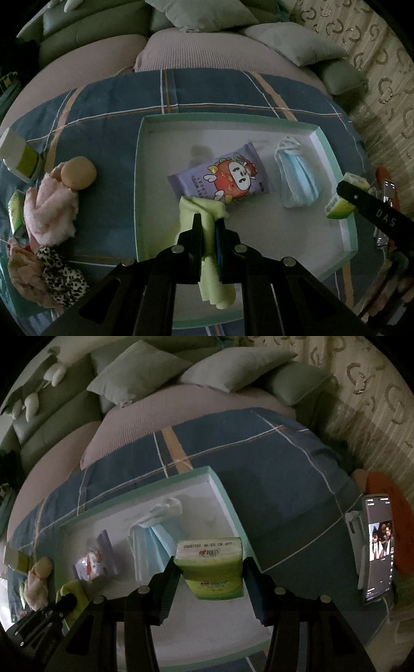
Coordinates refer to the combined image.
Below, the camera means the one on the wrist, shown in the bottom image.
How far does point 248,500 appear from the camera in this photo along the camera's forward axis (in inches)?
8.33

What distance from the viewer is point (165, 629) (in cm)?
14.7

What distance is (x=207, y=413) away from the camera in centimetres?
34.9

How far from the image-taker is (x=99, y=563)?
0.521 feet

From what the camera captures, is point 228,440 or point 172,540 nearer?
point 172,540

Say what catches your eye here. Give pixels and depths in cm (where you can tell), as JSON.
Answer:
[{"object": "stand", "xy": [356, 543]}, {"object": "cloth", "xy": [72, 591]}, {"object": "green tissue pack", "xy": [211, 563], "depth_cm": 9.8}]

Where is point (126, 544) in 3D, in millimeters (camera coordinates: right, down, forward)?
(-117, 36, 198)

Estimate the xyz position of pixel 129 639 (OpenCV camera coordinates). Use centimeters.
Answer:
(-3.0, 4.5, 4.0)

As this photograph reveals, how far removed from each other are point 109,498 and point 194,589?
22.2cm

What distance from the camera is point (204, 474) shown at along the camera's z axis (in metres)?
0.219

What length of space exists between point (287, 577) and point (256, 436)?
10.03 inches

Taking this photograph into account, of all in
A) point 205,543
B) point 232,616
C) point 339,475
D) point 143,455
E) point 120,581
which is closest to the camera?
point 205,543

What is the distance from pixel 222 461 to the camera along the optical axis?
249 mm

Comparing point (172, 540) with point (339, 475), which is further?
point (339, 475)

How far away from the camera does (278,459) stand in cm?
23.6

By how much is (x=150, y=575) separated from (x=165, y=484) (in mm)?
124

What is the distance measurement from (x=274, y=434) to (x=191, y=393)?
365 mm

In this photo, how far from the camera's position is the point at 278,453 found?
0.242 m
